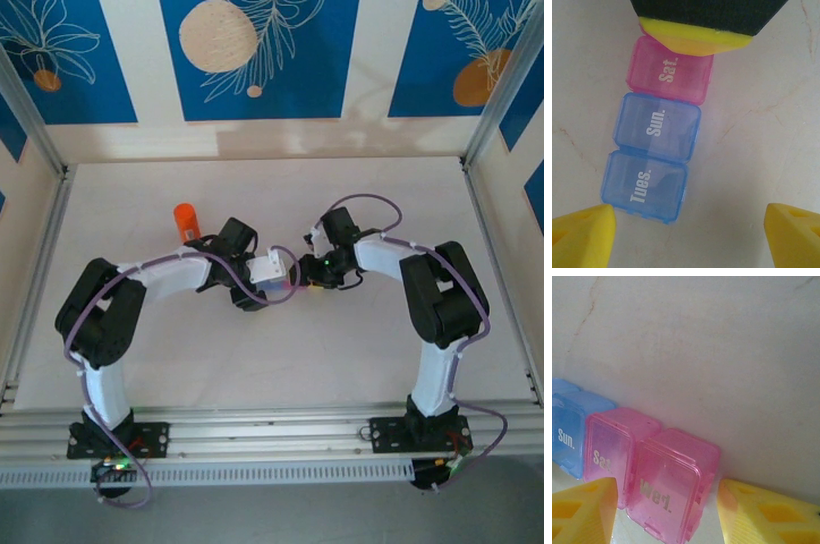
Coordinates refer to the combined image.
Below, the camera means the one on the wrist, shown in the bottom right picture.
- Gripper-to-pill-box strip located at <616, 448> alignment offset, please.
- Left 21 millimetres / up 18 millimetres.
